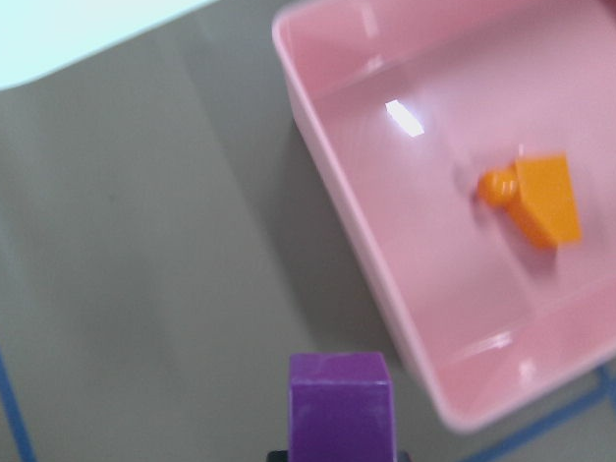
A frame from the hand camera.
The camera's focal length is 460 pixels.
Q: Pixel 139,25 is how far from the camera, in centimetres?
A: 36.5 cm
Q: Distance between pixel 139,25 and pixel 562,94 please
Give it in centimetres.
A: 34.0 cm
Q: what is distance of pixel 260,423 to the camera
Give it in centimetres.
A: 32.1 cm
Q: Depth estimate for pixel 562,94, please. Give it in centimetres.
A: 35.8 cm
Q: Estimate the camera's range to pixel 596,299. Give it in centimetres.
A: 32.4 cm
